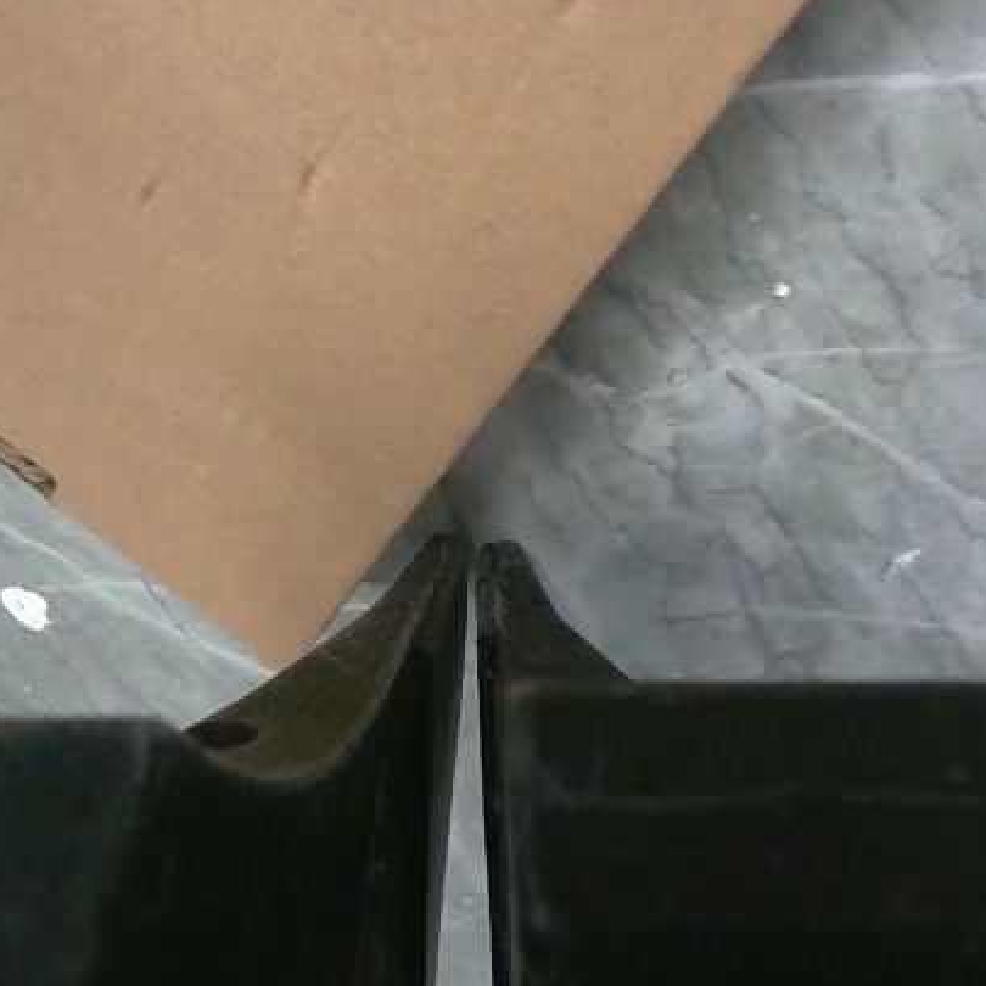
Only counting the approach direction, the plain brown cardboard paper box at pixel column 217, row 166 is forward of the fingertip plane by 1cm.
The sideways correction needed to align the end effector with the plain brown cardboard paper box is 3cm left.
